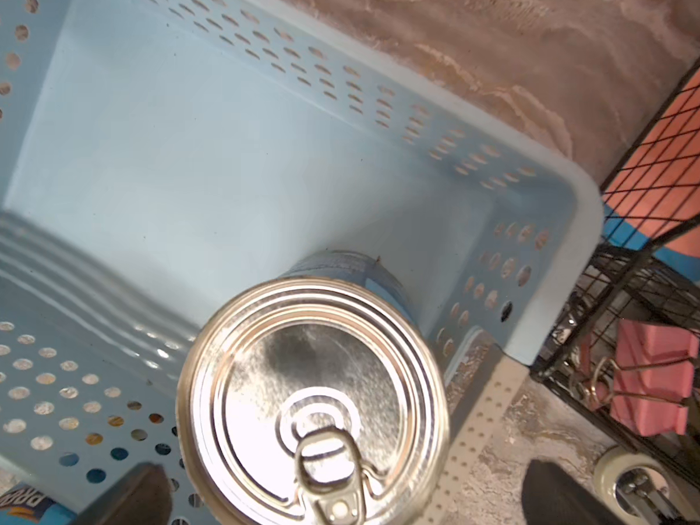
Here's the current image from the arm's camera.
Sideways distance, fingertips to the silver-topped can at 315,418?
left: 0.5 inches
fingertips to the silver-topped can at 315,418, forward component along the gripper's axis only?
about 1.1 inches
